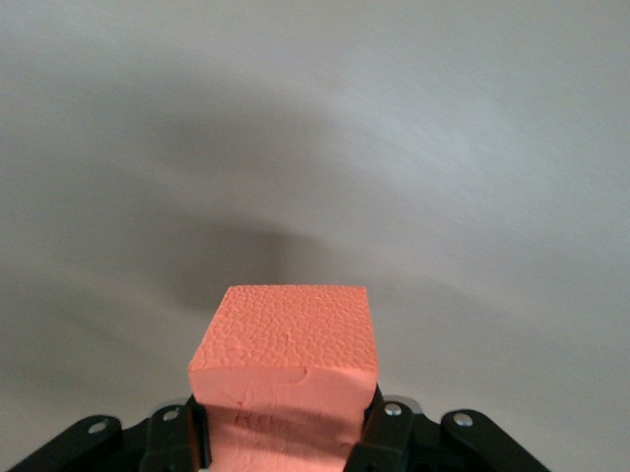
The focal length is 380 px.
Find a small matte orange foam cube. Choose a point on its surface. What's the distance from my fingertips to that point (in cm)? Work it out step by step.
Where the fingertips would meet: pixel (292, 376), depth ≈ 16.4 cm
Small matte orange foam cube: pixel (283, 369), depth ≈ 11.1 cm
Forward = object depth − fingertip depth = 11.1 − 16.4 = -5.3 cm
Right of the fingertips ≈ 0.1 cm
Down from the fingertips ≈ -2.1 cm
Straight-line distance = √(forward² + right² + down²) = √((-5.3)² + 0.1² + (-2.1)²) = 5.7 cm
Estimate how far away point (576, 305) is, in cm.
26.0
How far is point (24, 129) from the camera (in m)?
0.240
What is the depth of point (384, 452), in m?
0.089
